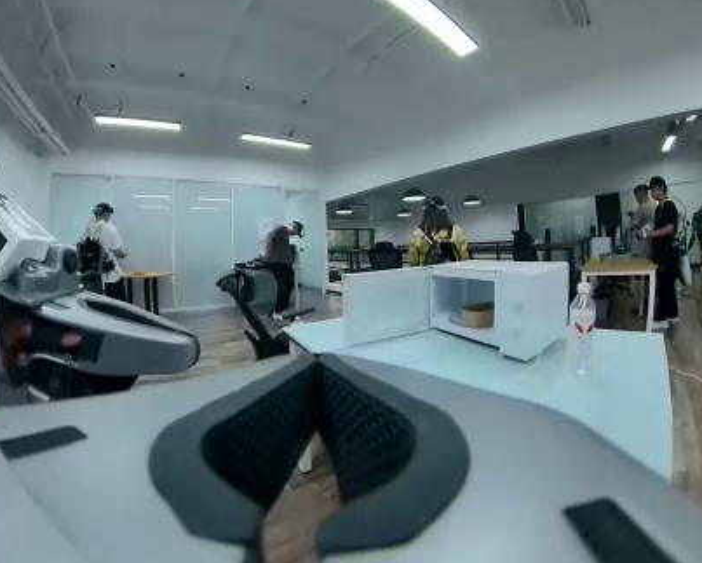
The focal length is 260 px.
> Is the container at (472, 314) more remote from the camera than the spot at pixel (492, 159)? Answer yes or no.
no
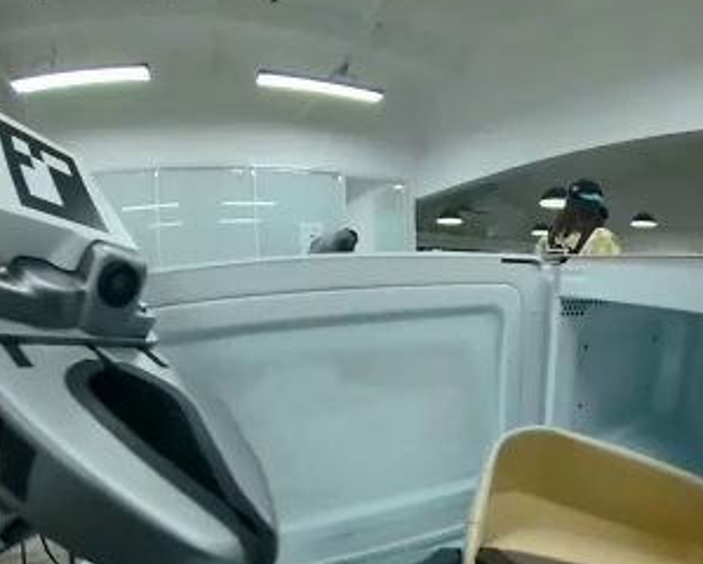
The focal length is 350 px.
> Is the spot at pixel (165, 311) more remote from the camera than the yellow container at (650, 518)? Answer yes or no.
yes
